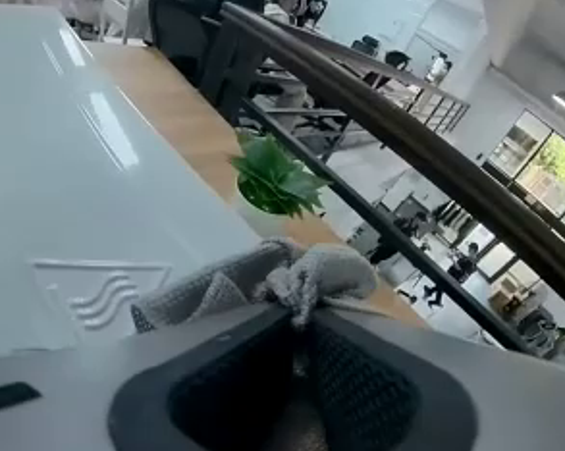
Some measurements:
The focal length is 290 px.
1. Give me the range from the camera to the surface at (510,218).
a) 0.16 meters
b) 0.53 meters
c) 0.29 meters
b
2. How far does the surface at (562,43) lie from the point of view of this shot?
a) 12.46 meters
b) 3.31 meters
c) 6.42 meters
b
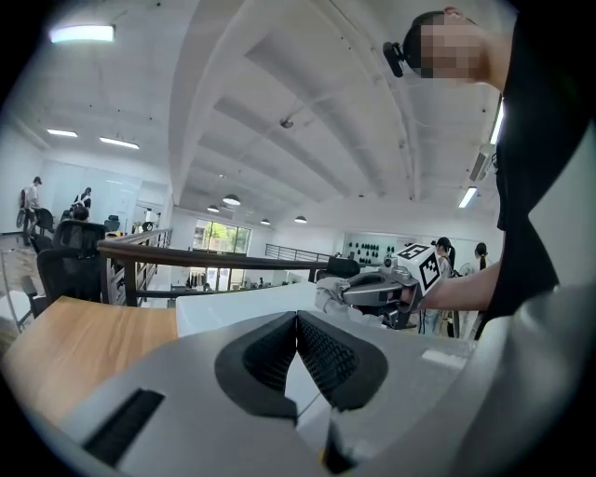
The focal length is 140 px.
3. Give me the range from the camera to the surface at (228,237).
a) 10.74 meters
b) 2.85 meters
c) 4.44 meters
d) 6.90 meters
d
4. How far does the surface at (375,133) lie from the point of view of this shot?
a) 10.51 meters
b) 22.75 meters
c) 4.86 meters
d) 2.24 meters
d
